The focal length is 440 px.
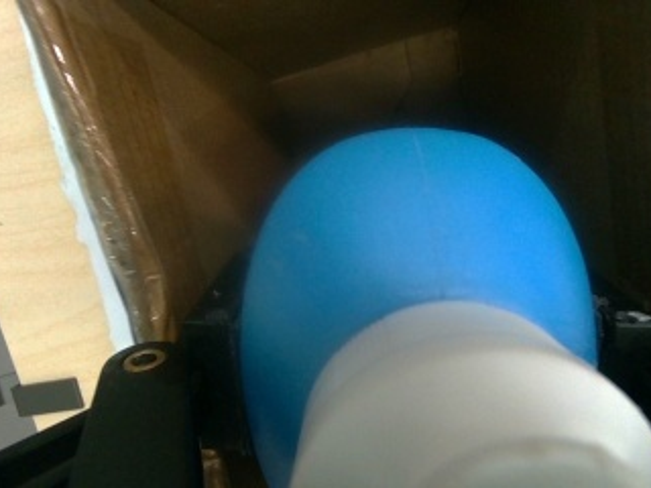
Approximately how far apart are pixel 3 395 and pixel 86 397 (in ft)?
0.269

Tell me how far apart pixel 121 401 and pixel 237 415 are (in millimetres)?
22

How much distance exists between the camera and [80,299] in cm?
28.3

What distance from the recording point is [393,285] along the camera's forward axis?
6.7 centimetres

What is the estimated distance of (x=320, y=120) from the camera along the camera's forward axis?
9.06 inches

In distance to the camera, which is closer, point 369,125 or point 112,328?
point 369,125

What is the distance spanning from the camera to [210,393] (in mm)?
77

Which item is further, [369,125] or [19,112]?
[19,112]

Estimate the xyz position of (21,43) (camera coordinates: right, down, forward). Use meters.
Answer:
(-0.172, -0.114, 0.262)

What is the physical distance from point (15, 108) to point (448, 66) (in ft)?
0.813

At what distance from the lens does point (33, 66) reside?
0.251 metres

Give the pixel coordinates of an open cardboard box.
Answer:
(178, 192)

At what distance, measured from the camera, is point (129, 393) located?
65 mm

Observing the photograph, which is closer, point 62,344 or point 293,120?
point 293,120

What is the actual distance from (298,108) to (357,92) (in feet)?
0.103

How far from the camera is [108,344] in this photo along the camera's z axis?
0.285 metres

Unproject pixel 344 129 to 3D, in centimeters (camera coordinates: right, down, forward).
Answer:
(1.0, -6.0, 23.0)

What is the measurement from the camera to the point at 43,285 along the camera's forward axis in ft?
0.936
